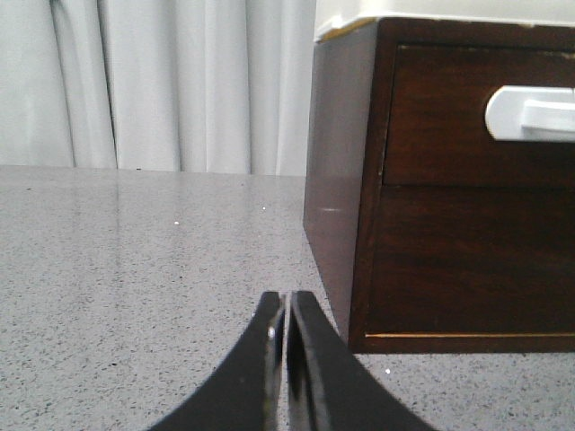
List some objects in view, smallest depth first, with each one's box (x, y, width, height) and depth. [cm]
1. dark brown wooden cabinet: [304, 18, 271, 334]; 28.0 cm
2. white curtain: [0, 0, 315, 175]; 74.0 cm

